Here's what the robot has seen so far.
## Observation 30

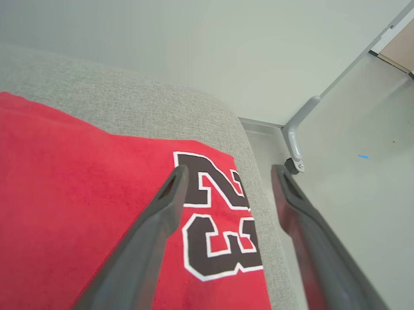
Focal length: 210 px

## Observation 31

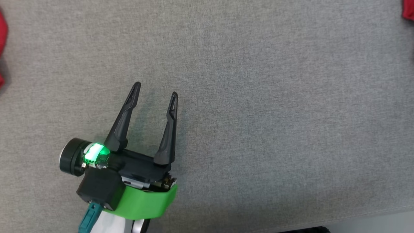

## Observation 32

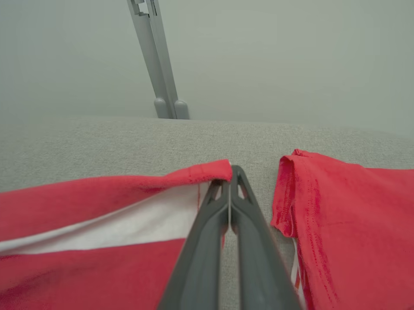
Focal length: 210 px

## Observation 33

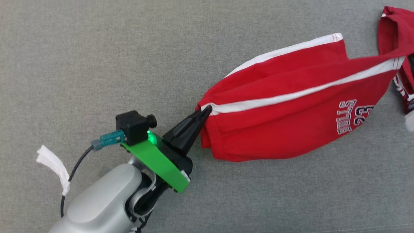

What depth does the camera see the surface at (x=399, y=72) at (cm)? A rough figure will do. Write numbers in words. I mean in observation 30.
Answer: two hundred fifty-eight centimetres
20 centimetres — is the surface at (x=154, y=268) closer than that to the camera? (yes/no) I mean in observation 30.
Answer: yes
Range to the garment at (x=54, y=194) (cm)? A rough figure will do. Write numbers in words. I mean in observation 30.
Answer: twelve centimetres
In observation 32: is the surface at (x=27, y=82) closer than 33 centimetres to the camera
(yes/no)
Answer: no
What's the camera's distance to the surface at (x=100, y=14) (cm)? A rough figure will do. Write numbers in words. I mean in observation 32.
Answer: fifty-four centimetres
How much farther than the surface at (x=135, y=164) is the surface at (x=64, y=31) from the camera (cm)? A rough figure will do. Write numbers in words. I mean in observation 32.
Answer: thirty-one centimetres
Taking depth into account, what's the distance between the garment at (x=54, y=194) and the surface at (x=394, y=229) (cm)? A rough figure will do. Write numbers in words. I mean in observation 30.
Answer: one hundred thirty-four centimetres
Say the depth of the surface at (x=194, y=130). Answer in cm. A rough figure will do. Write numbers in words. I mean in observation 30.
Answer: twenty-four centimetres
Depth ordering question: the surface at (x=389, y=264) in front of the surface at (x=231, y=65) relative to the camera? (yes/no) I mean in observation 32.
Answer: yes
